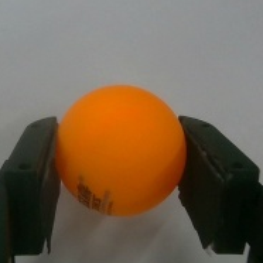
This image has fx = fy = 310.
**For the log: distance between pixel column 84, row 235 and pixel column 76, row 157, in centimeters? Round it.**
5 cm

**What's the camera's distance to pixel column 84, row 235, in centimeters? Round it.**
12 cm

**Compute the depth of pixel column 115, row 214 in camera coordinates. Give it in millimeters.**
83 mm

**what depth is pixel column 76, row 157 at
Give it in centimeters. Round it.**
8 cm

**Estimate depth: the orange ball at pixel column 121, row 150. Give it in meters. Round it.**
0.07 m

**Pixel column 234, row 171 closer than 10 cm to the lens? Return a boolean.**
True

